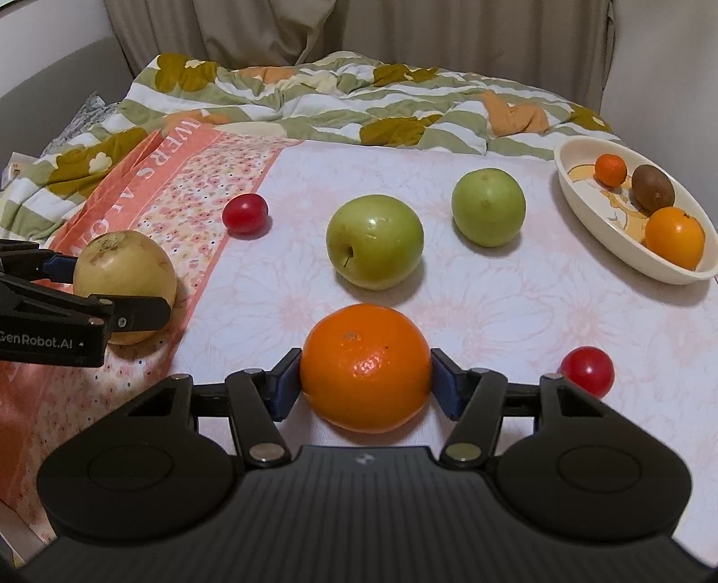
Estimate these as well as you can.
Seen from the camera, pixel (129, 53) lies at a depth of 39.6 inches.
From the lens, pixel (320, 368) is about 4.6 inches away.
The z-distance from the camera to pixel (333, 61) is 41.0 inches.
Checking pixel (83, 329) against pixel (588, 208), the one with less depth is pixel (83, 329).
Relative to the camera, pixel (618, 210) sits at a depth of 9.5 inches.
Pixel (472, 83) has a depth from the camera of 36.0 inches.
